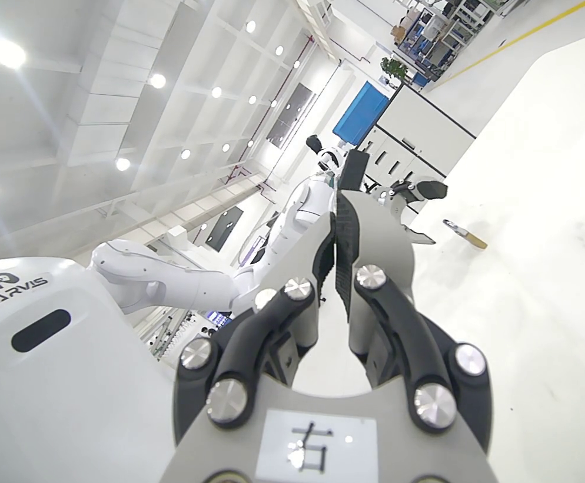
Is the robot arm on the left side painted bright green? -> No, the robot arm on the left is white.
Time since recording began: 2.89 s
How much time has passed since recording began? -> 2.89 s have passed since recording began.
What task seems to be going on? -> A robot working at a white table
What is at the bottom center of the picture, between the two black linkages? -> It is a white label with a dark handwritten-looking character on it, stuck to the gripper.
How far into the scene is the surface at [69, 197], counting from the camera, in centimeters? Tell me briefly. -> About 364 cm.
